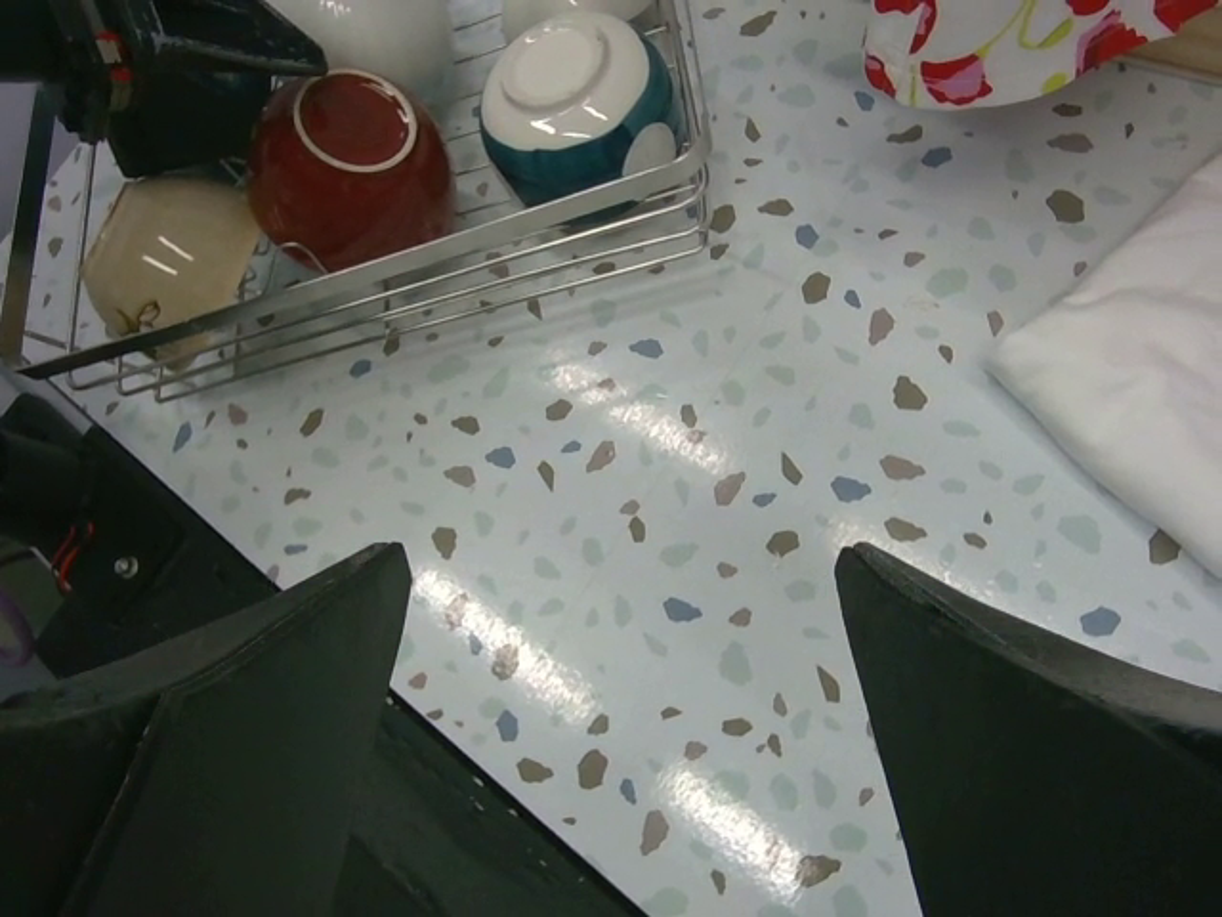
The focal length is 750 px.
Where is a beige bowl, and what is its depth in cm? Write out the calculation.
Location: (176, 243)
Opposite edges: (82, 277), (253, 218)
Apparent span = sqrt((253 - 82)^2 + (277 - 218)^2) = 181 px
Physical span: about 9.4 cm
Distance = focal length * physical span / apparent span = 750 * 9.4 / 181 = 39.0 cm
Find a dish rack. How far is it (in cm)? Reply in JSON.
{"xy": [485, 272], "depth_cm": 46.8}
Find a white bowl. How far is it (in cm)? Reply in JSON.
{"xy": [396, 39], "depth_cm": 42.9}
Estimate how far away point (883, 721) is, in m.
0.125
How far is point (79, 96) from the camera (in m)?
0.329
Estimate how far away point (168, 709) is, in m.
0.073
